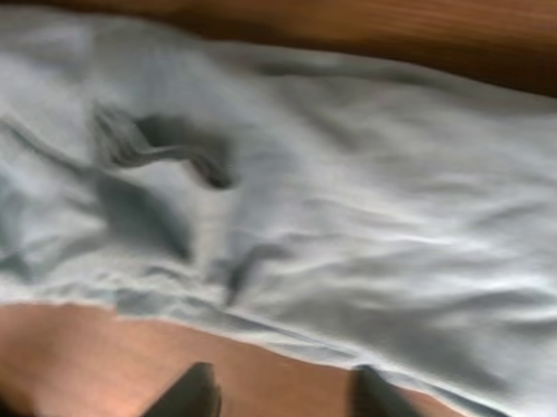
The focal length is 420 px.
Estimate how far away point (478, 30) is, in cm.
15.7
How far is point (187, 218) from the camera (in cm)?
21.0
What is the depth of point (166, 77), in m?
0.198
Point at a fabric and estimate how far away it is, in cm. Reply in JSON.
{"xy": [355, 210], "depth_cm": 17.5}
